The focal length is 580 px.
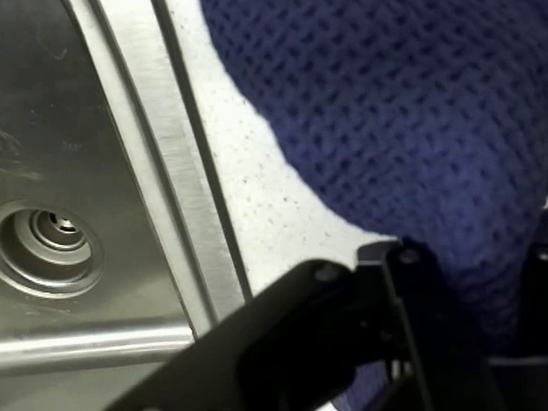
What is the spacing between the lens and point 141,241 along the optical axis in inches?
21.99

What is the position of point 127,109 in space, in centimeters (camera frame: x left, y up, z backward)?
(8.3, 5.5, -33.9)

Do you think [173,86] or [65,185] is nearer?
[173,86]

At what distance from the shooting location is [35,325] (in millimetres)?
631

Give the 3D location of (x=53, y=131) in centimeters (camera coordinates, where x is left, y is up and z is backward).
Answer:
(18.2, 6.2, -50.2)

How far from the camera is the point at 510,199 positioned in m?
0.113

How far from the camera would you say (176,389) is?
93mm

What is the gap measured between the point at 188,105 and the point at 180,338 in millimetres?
337

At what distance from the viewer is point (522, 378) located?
9.0cm

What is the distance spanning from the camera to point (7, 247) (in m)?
0.599

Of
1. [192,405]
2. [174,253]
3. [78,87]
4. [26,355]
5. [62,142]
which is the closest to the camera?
[192,405]

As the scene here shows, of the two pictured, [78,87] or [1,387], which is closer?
[78,87]

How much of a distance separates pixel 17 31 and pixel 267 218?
0.809 ft

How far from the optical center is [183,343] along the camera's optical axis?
0.604 metres

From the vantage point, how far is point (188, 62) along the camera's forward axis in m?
0.317

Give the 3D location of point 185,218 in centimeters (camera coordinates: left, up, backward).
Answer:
(5.5, -0.8, -37.5)

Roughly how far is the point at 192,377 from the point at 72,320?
567 millimetres

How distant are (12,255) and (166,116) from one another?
1.139 ft

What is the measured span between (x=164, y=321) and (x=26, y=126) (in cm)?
23.2

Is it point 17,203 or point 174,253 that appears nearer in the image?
point 174,253

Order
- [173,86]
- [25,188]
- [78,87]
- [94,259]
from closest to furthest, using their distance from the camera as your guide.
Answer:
[173,86], [78,87], [25,188], [94,259]

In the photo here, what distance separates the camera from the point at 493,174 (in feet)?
0.373

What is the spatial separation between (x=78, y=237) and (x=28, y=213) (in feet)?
0.170
